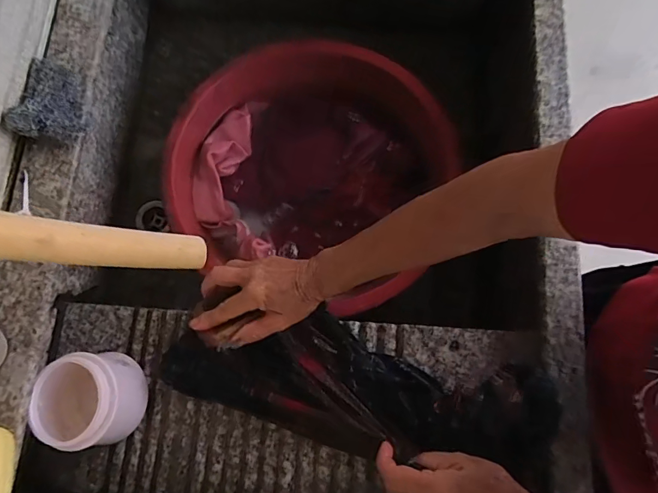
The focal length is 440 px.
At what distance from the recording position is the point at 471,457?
0.39 meters

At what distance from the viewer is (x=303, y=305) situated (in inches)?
17.36

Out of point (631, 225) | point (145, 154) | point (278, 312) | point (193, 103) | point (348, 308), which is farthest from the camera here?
point (145, 154)

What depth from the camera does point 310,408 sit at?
1.477 ft

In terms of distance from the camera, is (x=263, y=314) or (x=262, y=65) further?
(x=262, y=65)

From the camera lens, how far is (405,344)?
0.47 meters

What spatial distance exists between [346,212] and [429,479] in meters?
0.35

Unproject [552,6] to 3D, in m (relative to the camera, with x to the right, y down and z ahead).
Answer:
(0.254, -0.273, 0.530)

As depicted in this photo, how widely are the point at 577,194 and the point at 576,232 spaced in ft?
0.08

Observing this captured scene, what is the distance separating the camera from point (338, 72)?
24.34 inches

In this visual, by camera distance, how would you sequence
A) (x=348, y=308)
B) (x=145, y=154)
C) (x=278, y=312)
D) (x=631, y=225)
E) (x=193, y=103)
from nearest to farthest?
(x=631, y=225)
(x=278, y=312)
(x=348, y=308)
(x=193, y=103)
(x=145, y=154)

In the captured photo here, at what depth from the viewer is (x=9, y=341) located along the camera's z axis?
0.41 m

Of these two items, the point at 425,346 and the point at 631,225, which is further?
the point at 425,346

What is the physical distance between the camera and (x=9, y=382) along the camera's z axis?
0.40 meters

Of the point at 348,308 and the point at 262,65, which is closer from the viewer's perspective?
the point at 348,308

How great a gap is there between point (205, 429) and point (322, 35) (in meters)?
0.67

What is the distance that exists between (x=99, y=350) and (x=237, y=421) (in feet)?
0.62

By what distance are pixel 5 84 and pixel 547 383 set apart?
24.04 inches

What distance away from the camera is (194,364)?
18.61 inches

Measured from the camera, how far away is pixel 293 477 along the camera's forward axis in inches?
17.54

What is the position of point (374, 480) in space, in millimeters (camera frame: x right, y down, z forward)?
(45, 236, 432)

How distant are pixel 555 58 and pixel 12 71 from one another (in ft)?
1.91

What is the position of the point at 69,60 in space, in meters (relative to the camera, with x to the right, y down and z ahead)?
(-0.296, -0.212, 0.490)
